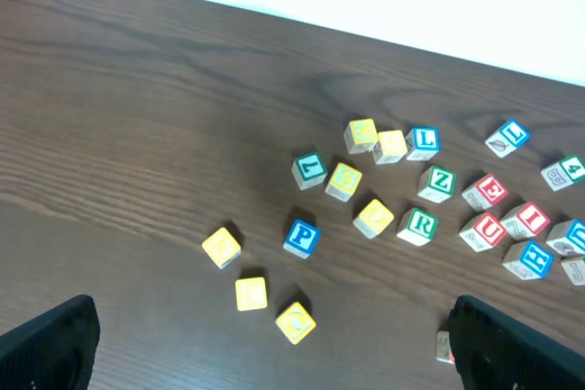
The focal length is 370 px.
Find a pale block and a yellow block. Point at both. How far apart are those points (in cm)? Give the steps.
Pale block: pixel (359, 135), depth: about 43.7 cm
Yellow block: pixel (252, 300), depth: about 36.9 cm
Difference across the image: about 21.7 cm
Depth difference = 43.7 - 36.9 = 6.8 cm
Total distance = sqrt(difference across the image^2 + depth difference^2) = sqrt(21.7^2 + 6.8^2) = 22.7 cm
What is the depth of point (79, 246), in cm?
40.7
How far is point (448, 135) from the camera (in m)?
0.478
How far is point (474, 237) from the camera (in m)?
0.413
